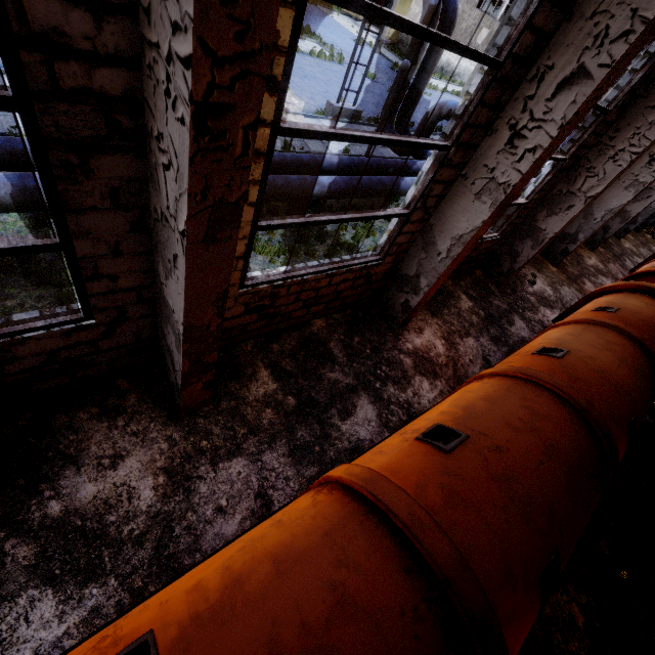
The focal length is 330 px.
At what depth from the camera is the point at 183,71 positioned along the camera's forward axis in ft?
5.34

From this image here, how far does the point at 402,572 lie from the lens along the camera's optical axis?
2309mm

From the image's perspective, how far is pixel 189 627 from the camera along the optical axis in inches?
78.7

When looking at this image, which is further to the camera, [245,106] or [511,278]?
[511,278]

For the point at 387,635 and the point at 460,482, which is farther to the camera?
the point at 460,482

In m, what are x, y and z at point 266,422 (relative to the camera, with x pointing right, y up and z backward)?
(-0.91, -1.41, -4.89)

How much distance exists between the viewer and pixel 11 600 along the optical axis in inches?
121

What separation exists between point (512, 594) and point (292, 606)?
1751 millimetres

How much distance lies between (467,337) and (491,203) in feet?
12.3

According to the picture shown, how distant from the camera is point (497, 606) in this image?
244 centimetres

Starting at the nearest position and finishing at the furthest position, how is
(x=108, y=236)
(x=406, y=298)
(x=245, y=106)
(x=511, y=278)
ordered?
1. (x=245, y=106)
2. (x=108, y=236)
3. (x=406, y=298)
4. (x=511, y=278)

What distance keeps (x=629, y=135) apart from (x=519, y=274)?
4448 millimetres

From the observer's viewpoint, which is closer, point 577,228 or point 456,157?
point 456,157

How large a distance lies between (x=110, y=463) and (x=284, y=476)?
213 cm

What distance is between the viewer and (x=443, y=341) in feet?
24.5

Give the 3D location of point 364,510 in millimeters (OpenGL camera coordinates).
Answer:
(307, -1500, -2689)

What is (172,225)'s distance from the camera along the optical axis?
246cm

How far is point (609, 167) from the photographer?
23.5ft

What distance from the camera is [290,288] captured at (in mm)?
5023

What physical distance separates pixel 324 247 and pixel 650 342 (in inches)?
277

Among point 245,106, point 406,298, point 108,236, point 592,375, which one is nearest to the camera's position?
point 245,106

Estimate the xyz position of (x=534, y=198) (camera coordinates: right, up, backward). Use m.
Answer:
(4.94, 3.08, -7.80)

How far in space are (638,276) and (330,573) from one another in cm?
1287
